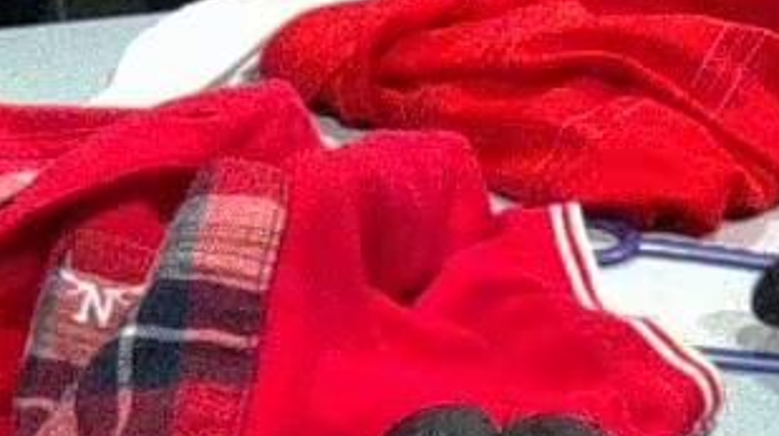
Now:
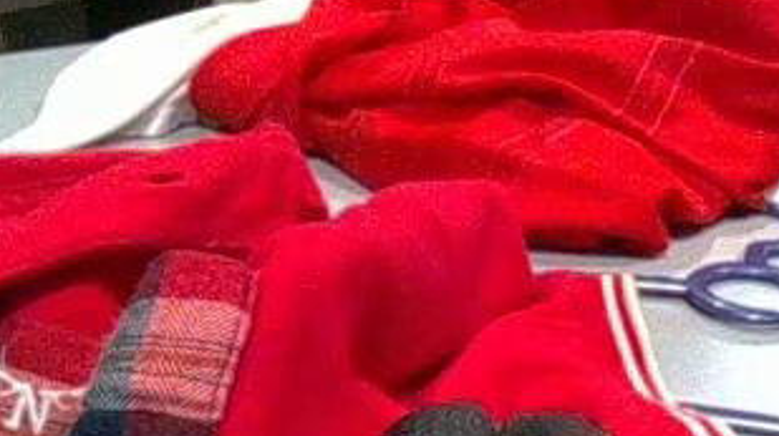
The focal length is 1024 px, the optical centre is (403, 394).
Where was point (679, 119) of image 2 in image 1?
[742, 105]
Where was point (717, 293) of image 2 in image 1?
hidden
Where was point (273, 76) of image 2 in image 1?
[344, 50]
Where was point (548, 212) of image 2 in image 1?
[612, 189]
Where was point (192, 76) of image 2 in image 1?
[264, 48]
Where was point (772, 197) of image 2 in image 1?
out of view
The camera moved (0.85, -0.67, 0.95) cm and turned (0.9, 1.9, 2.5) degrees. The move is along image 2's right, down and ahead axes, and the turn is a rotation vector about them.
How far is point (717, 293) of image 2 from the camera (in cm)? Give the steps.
Same point in image 1: hidden, so can't triangulate
Estimated depth ≈ 35.3 cm
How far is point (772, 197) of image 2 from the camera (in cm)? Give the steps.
Same point in image 1: out of view, so can't triangulate
Estimated depth ≈ 43.6 cm
